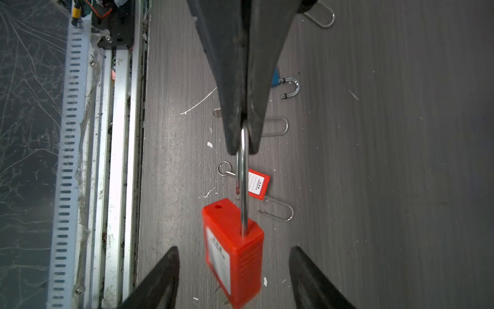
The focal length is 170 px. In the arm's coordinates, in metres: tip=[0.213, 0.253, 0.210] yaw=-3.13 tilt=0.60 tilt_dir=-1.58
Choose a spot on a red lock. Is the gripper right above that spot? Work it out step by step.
Red lock: at (234, 251)
Where the gripper would land: (234, 254)
Error right in the image ≈ 0.000 m
Error up in the image ≈ 0.006 m
Image right, in the arm's axes = (cos(yaw), sin(yaw)) = (cos(-3.13), sin(-3.13)) = (-1.000, -0.012)
Image up, in the arm's axes = (-sin(yaw), cos(yaw)) = (0.012, -1.000)
Move = error right * image right + error up * image up = 0.000 * (-1.000, -0.012) + 0.006 * (0.012, -1.000) = (0.000, -0.006) m
Goal = tip + move = (0.213, 0.253) + (0.000, -0.006) = (0.213, 0.247) m
Distance to move = sqrt(0.000^2 + (-0.006)^2) = 0.006 m
Lined up (within 0.02 m)? 0.006 < 0.02, so yes
